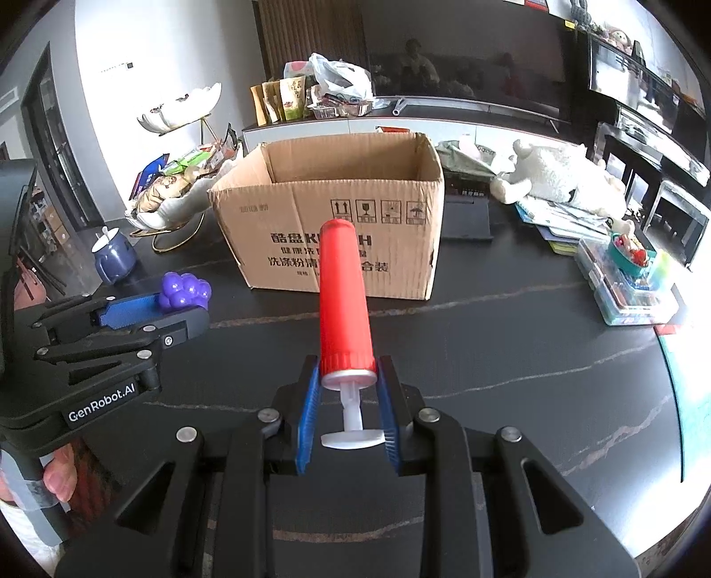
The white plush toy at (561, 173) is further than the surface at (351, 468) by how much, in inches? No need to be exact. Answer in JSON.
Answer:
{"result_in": 5}
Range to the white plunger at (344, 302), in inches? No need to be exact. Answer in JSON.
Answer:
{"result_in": 5}
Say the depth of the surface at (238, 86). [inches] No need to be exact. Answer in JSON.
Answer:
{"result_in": 94}
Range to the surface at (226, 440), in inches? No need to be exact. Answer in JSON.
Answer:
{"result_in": 3}
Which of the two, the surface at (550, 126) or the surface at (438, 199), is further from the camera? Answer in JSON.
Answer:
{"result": "surface at (550, 126)"}
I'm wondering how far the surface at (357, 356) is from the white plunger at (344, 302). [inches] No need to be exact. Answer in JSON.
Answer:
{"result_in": 1}
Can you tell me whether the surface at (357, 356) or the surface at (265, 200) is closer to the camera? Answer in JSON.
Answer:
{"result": "surface at (357, 356)"}
